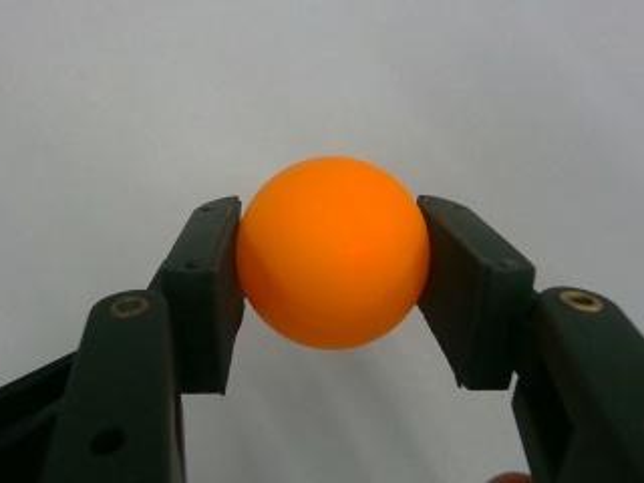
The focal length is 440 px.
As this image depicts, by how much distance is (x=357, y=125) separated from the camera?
169mm

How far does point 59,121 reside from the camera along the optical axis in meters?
0.164

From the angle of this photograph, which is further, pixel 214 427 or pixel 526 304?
pixel 214 427

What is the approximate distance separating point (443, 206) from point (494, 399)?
8.4 centimetres

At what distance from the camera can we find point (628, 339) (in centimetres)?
6.6

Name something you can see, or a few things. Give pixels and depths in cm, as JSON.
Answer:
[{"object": "ball", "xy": [333, 264], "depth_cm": 8.7}]

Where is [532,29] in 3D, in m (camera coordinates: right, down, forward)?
(0.084, -0.086, 0.180)

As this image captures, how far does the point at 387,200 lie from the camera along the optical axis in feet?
0.307

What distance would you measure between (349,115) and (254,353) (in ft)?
0.313

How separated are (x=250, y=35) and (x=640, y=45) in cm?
15.5

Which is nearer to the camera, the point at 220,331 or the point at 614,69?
the point at 220,331

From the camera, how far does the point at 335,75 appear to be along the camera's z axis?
0.567 feet

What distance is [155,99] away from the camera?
0.168 metres

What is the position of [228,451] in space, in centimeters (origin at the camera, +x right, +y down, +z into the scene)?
(-3.1, 7.0, 14.4)

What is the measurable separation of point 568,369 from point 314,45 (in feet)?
0.502

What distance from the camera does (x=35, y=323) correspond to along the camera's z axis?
14.9cm

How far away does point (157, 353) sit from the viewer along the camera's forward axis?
6.1cm

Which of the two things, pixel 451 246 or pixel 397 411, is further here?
pixel 397 411
